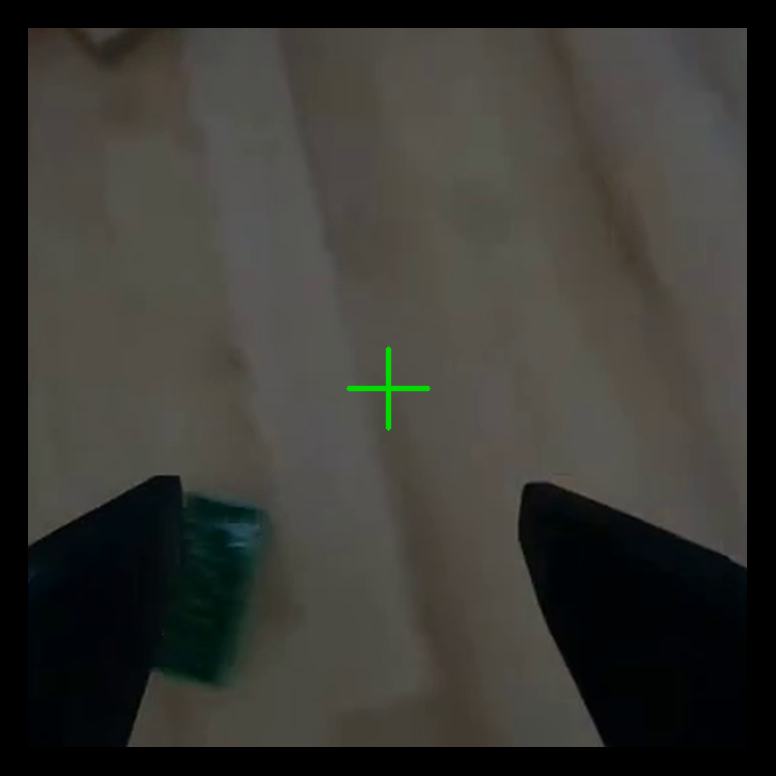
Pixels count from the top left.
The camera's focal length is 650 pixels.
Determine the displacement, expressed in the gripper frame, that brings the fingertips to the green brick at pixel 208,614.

Left 42 mm, then down 100 mm, then forward 92 mm

